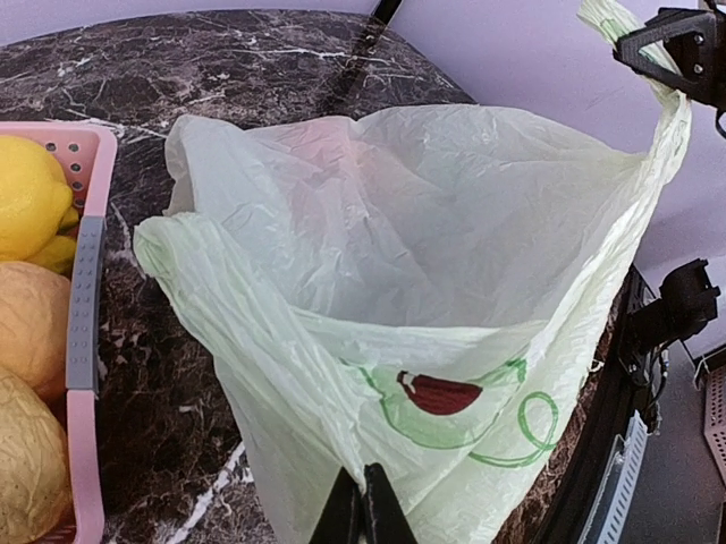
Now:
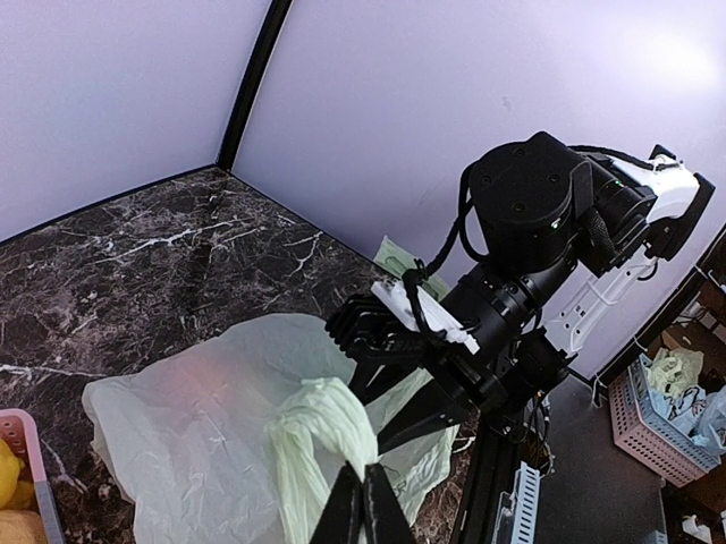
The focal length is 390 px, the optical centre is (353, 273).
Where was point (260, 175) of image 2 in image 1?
[417, 38]
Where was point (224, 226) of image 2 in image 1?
[380, 62]
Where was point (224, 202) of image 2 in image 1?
[381, 44]
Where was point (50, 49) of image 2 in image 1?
out of view
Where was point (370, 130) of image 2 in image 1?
[551, 18]
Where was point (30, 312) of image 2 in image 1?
[142, 75]
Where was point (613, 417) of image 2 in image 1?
[707, 406]
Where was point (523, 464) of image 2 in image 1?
[637, 413]
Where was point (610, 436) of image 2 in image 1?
[701, 424]
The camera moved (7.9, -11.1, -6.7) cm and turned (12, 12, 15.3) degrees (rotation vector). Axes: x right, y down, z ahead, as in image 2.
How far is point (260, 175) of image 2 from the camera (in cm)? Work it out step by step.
Match in image 1: (417, 38)
Lens distortion: too large to triangulate
Depth by eye ≈ 88.6 cm
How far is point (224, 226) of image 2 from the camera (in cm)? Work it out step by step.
Match in image 1: (380, 62)
Lens distortion: too large to triangulate
Depth by eye ≈ 65.8 cm
